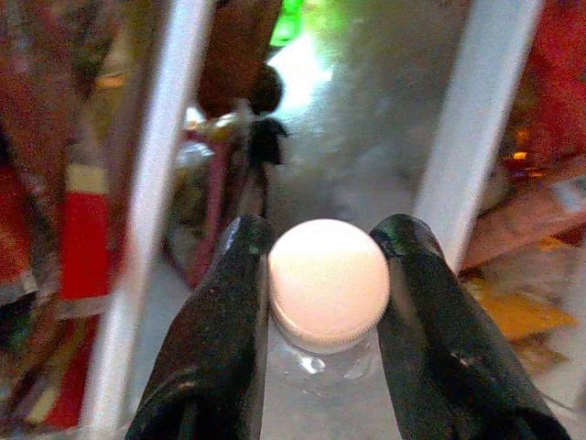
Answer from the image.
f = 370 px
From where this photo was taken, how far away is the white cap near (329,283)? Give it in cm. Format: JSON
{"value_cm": 7.8}
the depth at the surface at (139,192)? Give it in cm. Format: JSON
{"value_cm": 12.2}
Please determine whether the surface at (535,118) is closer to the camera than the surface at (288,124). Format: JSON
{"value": true}
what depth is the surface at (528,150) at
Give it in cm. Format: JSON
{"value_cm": 33.0}
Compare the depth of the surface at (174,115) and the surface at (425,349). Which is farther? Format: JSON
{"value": "surface at (174,115)"}
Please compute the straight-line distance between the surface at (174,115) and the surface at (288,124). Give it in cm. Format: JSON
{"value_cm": 32.4}
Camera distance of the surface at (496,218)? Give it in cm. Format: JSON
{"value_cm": 33.3}
